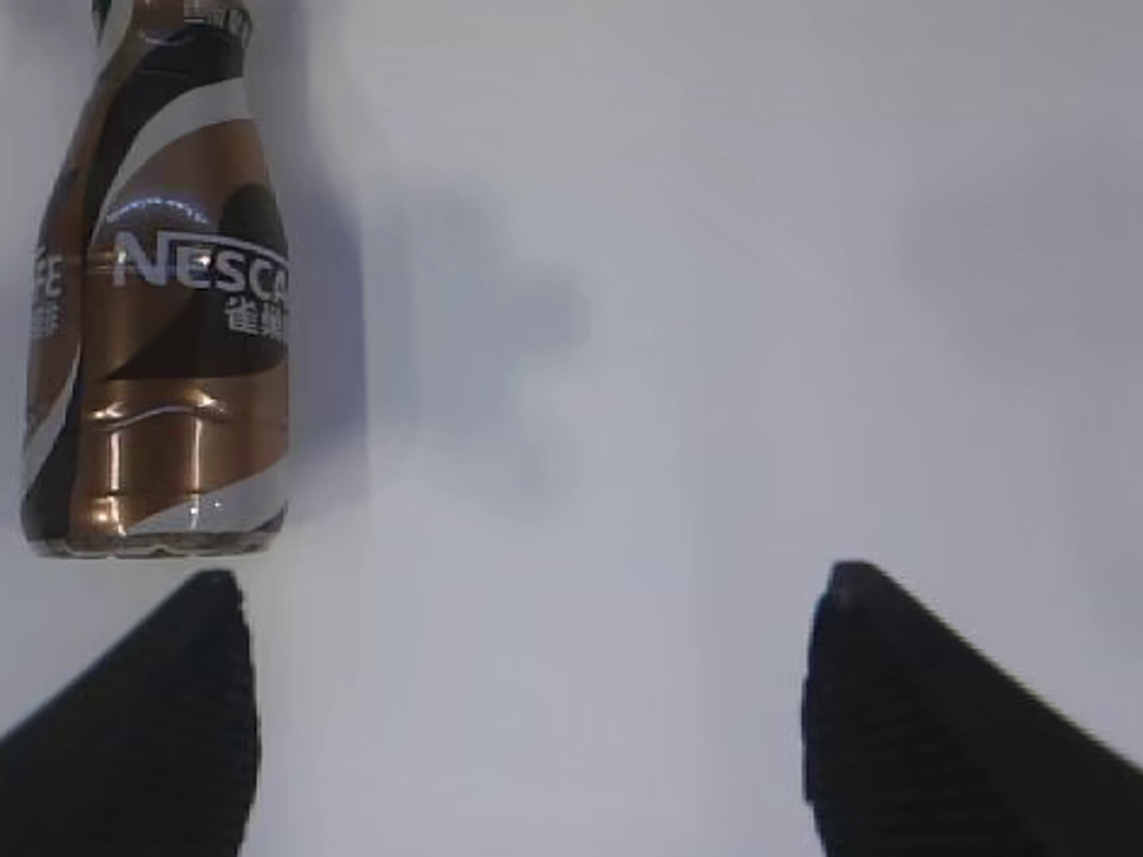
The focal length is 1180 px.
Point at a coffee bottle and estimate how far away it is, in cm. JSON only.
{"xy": [158, 371], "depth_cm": 25.4}
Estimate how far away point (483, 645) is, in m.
0.312
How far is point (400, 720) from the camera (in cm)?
30.7
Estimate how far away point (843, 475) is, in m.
0.328
